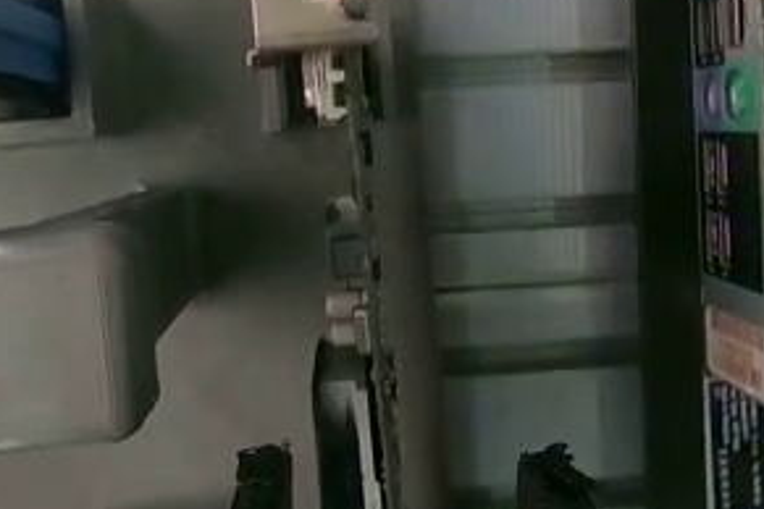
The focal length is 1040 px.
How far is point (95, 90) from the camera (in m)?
0.242
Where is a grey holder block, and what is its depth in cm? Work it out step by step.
Position in the image: (45, 318)
Endpoints: (55, 218), (76, 440)
Apparent size = sqrt((76 - 55)**2 + (440 - 218)**2) = 223 px
Physical size ~ 3.0 cm
Depth = focal length * physical size / apparent size = 1040 * 3.0 / 223 = 14.0 cm
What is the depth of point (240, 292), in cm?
28.0
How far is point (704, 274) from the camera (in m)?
0.268
